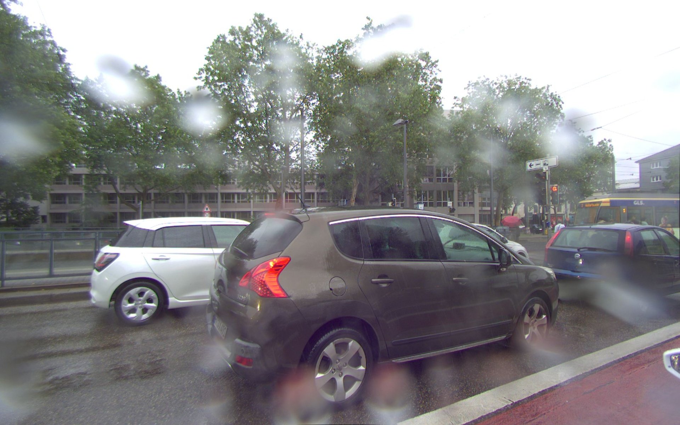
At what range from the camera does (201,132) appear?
35.3m

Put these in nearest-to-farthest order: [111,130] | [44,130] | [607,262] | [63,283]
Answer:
[607,262] < [63,283] < [44,130] < [111,130]

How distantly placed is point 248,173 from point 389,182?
19375 mm

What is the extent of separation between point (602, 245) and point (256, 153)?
32950mm

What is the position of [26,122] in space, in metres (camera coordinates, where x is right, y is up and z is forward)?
(-22.01, 6.20, 24.23)

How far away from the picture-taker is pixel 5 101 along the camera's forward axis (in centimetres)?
2768

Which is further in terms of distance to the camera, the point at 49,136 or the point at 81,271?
the point at 49,136

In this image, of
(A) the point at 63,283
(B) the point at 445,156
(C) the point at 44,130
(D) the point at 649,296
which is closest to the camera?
(D) the point at 649,296

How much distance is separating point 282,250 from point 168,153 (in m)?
49.6

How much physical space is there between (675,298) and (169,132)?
49.5 m

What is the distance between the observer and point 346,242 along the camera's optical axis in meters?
2.90

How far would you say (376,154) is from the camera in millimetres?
32031

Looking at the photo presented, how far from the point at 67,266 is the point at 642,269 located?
1176 centimetres

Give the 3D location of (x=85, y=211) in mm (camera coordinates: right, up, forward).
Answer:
(-39213, 477, 53289)

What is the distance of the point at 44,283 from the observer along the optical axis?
6.63 metres

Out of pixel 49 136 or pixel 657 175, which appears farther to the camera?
pixel 657 175

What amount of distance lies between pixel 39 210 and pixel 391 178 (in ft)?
189

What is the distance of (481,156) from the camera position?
149 ft

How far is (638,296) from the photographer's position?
18.9 ft

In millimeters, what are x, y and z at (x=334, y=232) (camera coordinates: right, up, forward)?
(-64, -143, 2962)

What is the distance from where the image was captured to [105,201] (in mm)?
56659

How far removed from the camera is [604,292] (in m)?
5.80

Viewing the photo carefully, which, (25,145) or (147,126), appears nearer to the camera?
(25,145)
